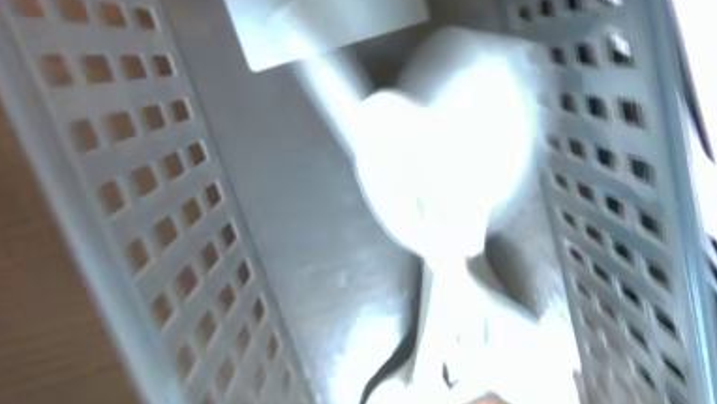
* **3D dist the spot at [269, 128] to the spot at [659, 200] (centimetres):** 12.7
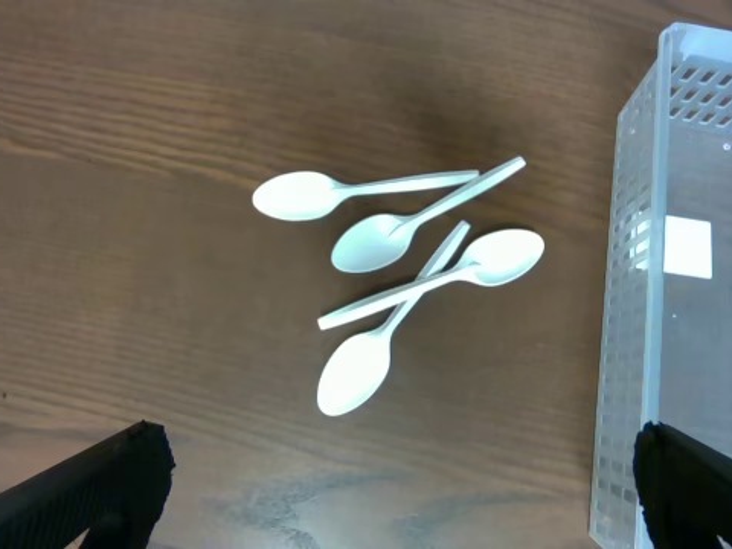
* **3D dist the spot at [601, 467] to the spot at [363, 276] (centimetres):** 20.4
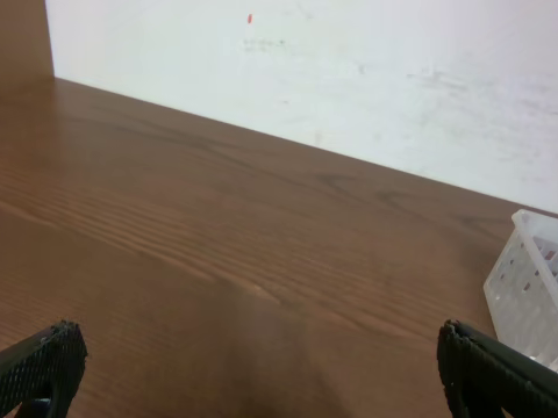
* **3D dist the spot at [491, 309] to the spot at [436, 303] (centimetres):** 5.5
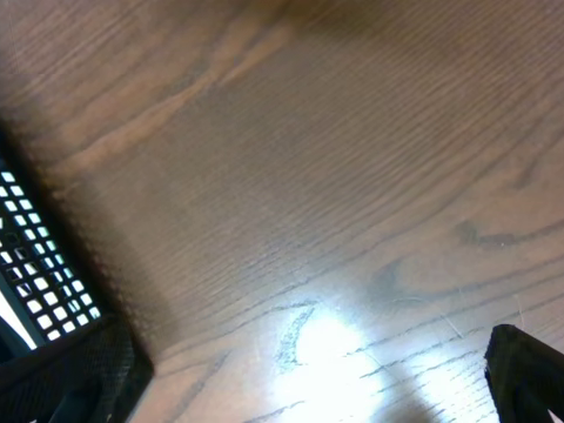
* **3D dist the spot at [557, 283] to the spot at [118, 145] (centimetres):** 35.2
